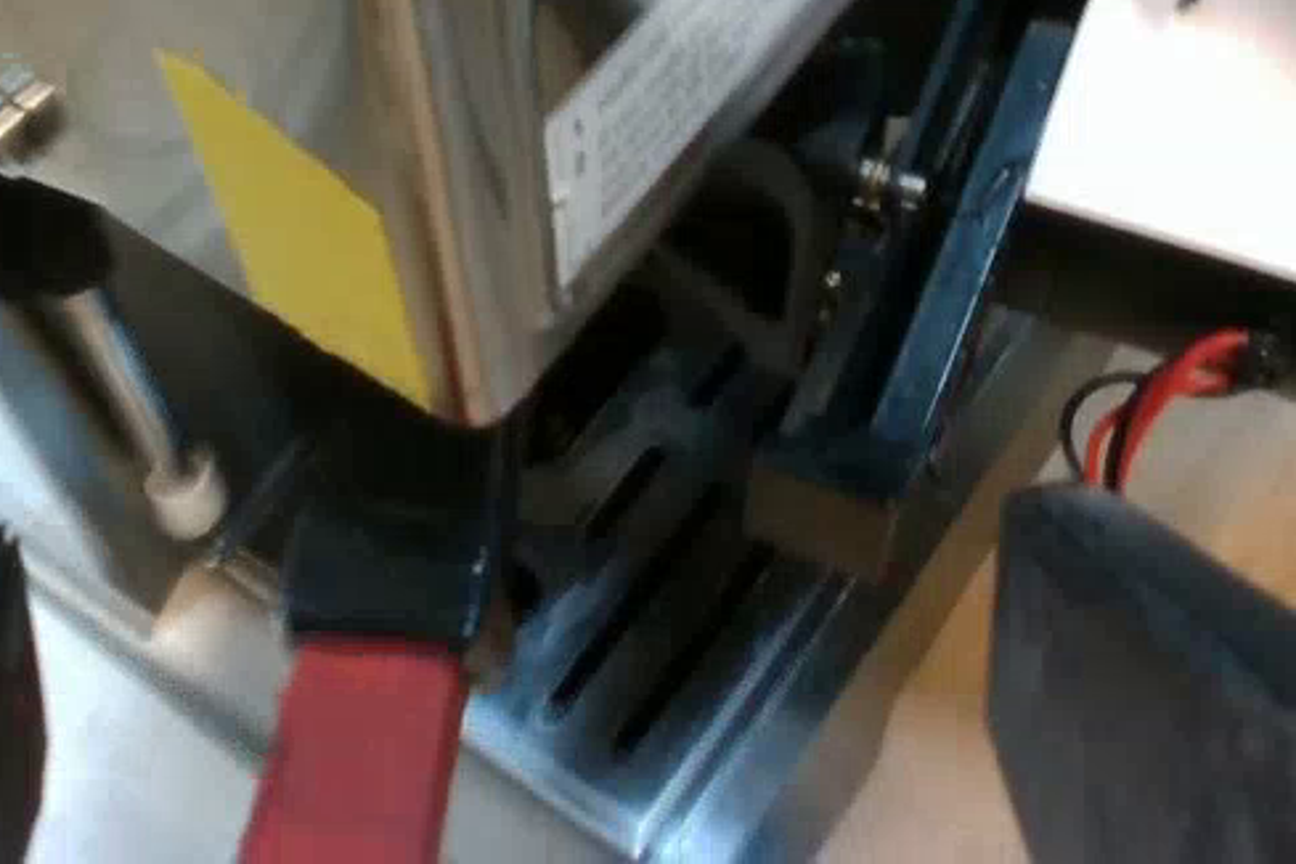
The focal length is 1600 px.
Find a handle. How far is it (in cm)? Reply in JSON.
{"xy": [356, 777], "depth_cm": 15.6}
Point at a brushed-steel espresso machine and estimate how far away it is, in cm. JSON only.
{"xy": [433, 62], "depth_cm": 12.7}
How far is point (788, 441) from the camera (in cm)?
20.2
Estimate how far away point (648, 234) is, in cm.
17.1
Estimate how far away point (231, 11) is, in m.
0.138
